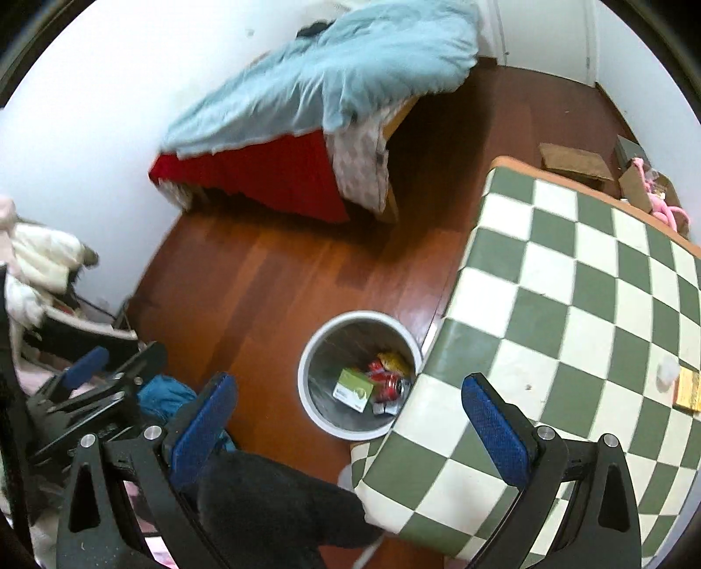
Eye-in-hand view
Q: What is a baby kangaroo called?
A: A joey
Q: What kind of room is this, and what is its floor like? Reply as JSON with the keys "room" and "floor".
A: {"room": "bedroom", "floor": "reddish-brown wood"}
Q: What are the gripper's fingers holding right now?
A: Nothing
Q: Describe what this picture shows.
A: A two-fingered gripper with blue pads is open in a room with a bed, a round bin with some packaging in it, and a surface covered in a green and white checkered pattern.
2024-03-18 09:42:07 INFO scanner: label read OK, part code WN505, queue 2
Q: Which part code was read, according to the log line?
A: WN505
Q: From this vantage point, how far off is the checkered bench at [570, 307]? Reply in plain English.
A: The camera sees the checkered bench at [570, 307] at a depth of 26.3cm.
